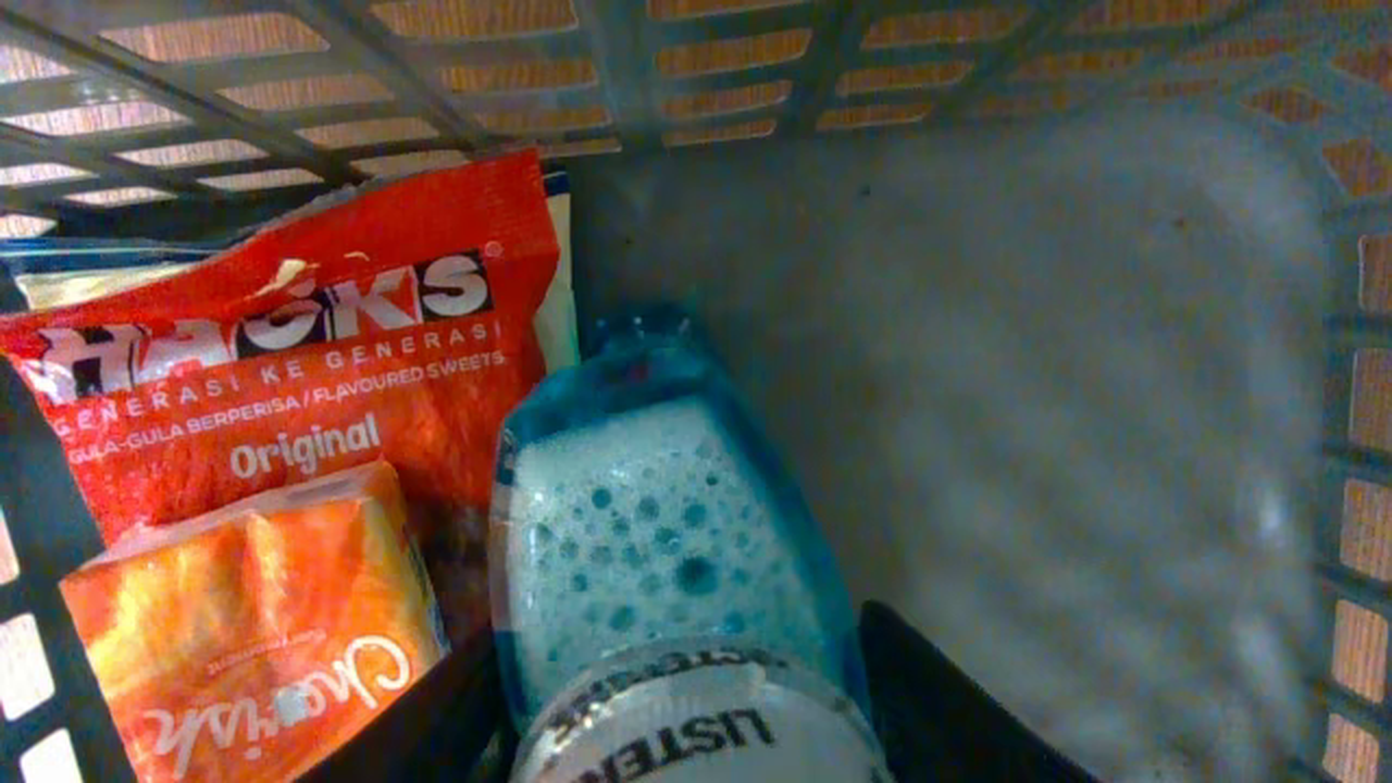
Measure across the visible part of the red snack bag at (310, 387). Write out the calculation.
True size ≈ 9.2 cm
Edge pixels: (72, 469), (540, 310)
Size in the image = √((540 − 72)² + (469 − 310)²) = 494 px
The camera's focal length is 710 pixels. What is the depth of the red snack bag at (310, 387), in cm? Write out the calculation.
Distance from the camera = focal length × true size ÷ size in the image = 710 × 9.2 ÷ 494 = 13.2 cm
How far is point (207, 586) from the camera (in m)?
0.121
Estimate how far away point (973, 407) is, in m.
0.187
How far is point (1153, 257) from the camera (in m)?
0.182
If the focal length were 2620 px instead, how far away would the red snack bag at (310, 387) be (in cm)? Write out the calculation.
Distance from the camera = focal length × true size ÷ size in the image = 2620 × 9.2 ÷ 494 = 48.8 cm
